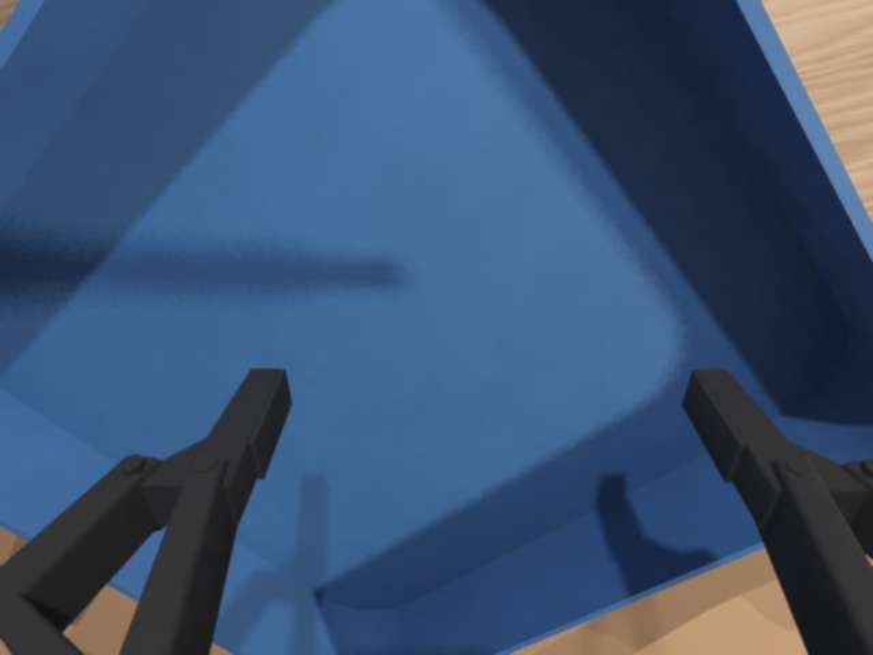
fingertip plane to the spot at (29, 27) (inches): 0.8
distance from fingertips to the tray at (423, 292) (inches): 2.6
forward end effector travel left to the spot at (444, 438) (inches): 2.4
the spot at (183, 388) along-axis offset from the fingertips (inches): 2.5
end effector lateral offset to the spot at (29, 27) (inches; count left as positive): +4.1
